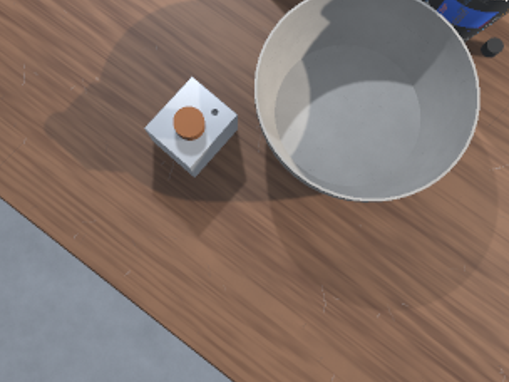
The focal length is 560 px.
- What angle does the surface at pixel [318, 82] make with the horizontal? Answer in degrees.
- 0°
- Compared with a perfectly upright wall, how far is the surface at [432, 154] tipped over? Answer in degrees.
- 17°
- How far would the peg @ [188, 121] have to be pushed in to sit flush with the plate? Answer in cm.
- 1.5 centimetres
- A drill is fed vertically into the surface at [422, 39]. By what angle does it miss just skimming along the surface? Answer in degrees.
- 13°
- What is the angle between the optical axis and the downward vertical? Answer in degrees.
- 7°
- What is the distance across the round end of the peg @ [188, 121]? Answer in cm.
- 2.7 centimetres
